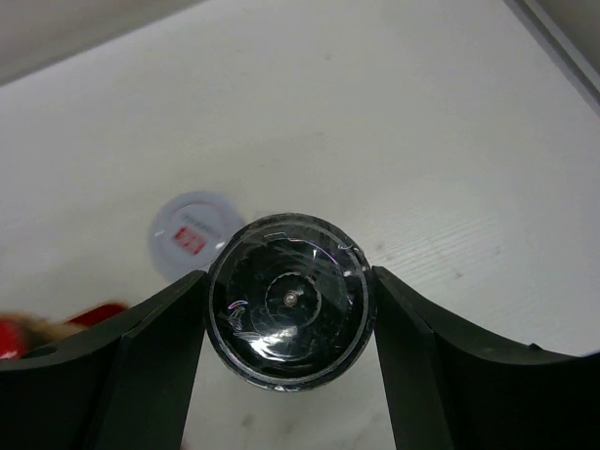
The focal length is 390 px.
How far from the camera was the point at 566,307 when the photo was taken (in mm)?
288

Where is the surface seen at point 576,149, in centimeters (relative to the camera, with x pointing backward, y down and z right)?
(-32.9, -6.5, 23.9)

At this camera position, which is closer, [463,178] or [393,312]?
[393,312]

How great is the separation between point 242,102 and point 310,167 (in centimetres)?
10.4

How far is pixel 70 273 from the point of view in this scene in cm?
35.2

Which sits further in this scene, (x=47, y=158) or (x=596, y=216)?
(x=47, y=158)

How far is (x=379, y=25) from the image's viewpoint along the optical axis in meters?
0.401

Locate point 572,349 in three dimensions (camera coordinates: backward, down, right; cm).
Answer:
(-27.9, 9.2, 20.1)

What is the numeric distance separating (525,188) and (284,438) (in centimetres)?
28.1

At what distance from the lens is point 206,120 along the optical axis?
38.9 centimetres

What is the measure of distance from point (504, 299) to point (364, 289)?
217 mm

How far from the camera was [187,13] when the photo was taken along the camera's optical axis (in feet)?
1.453

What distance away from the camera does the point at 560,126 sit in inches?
13.30

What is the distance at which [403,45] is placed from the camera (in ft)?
1.276

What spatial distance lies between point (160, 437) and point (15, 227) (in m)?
0.376

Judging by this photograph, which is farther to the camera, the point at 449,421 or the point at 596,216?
the point at 596,216

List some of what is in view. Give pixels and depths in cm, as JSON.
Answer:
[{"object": "grey-lidded shaker", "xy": [289, 307], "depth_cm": 13.4}]

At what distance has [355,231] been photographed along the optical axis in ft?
1.083
